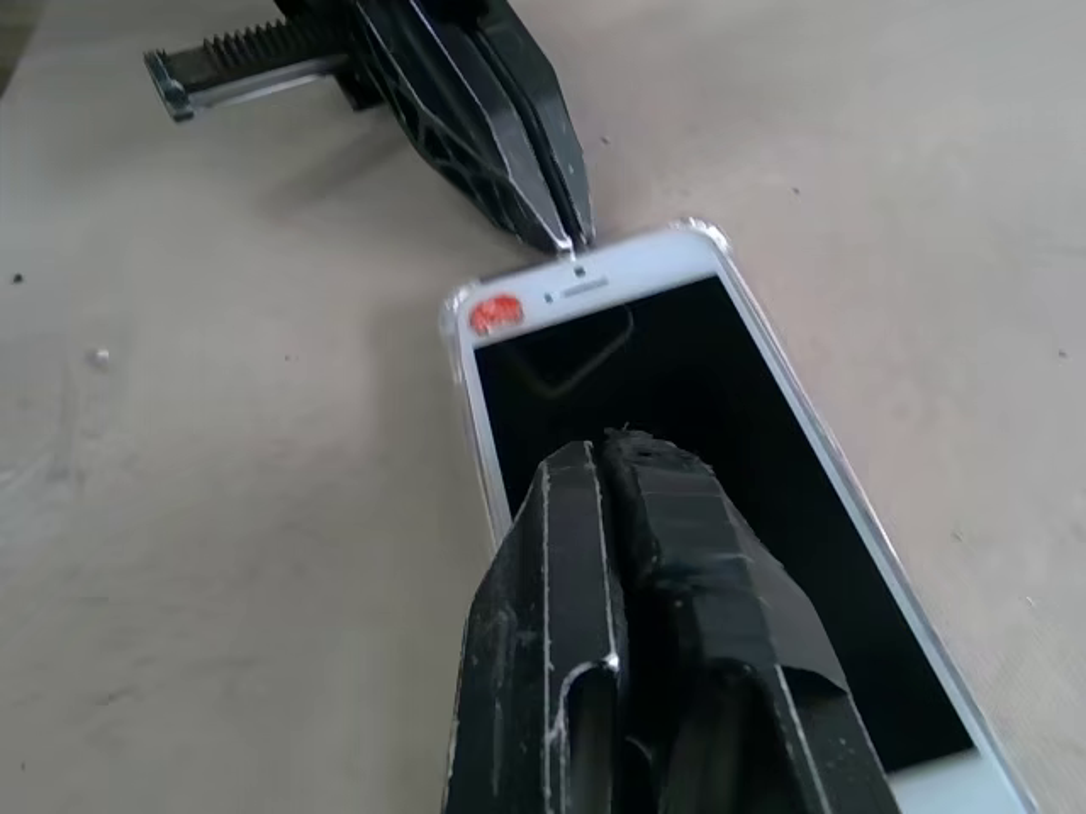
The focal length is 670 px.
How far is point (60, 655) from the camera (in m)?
0.124
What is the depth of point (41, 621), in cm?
12.8
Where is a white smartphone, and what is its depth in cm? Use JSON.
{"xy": [642, 331], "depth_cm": 13.2}
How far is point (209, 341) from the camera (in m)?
0.156
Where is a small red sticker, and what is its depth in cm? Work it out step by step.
Location: (499, 312)
Edges: (470, 322), (521, 305)
Size in pixels = √((521 − 470)² + (322 − 305)²) = 54 px
Physical size ≈ 1.1 cm
Distance from the camera = focal length × physical size ÷ size in pixels = 670 × 1.1 ÷ 54 = 13.6 cm
